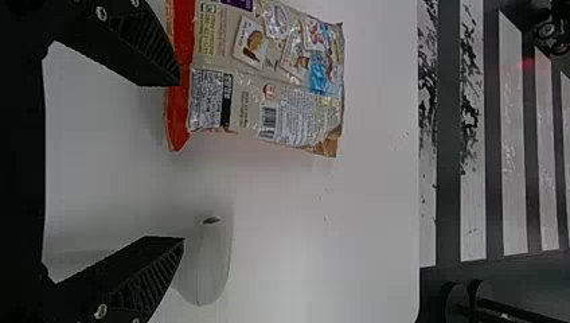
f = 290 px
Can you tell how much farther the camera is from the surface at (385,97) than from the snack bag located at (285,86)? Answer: 17.5 cm
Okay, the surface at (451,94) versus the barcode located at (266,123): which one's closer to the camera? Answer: the barcode located at (266,123)
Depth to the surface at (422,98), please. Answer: 189.8 cm
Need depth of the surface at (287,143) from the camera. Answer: 30.8 cm
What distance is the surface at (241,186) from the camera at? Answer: 32.1 cm
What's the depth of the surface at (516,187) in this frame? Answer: 270.8 cm
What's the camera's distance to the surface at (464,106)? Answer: 222.2 cm
